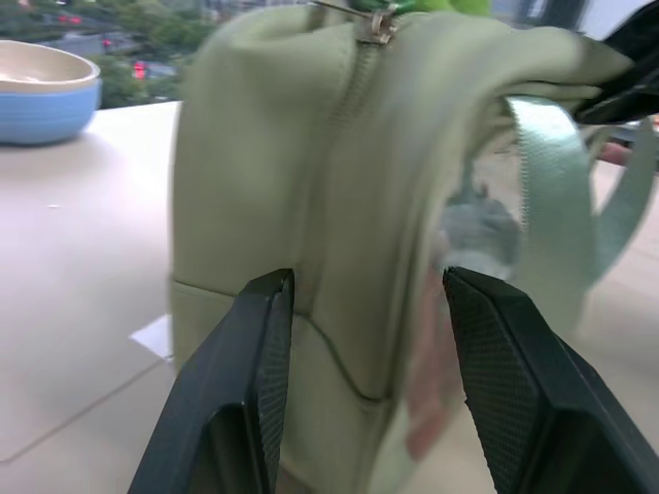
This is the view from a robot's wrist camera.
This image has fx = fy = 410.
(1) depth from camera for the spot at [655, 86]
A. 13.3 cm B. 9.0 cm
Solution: A
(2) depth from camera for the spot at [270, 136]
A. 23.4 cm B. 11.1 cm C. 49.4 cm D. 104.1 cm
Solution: B
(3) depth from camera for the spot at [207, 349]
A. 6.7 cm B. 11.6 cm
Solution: A
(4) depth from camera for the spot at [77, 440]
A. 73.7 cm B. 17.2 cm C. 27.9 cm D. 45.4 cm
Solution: B
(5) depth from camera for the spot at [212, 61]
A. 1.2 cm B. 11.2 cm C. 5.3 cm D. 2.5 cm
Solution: B
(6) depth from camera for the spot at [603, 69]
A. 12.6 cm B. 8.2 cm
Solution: A
